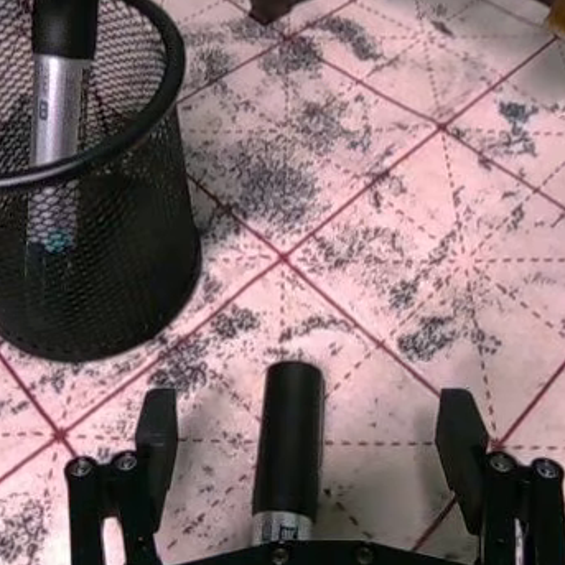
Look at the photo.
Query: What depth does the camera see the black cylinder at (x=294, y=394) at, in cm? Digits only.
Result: 19.8
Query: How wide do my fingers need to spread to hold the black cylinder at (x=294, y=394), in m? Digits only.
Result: 0.018
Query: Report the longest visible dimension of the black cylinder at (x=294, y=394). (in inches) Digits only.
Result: 1.7
